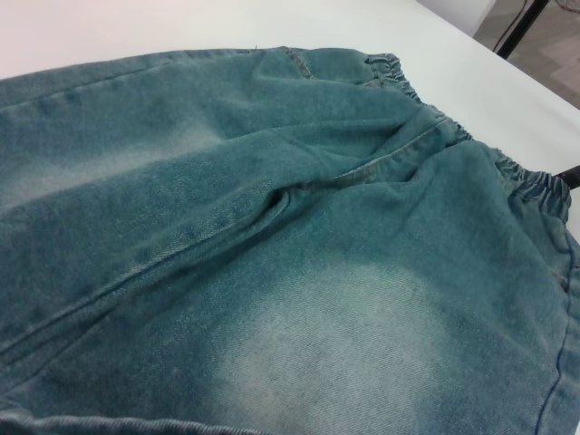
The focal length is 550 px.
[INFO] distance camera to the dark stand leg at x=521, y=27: 153.4 centimetres
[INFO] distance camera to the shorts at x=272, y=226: 30.5 centimetres
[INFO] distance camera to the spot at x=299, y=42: 55.5 centimetres
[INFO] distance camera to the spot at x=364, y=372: 27.0 centimetres
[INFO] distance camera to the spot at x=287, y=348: 26.3 centimetres
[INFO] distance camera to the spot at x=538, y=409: 29.6 centimetres
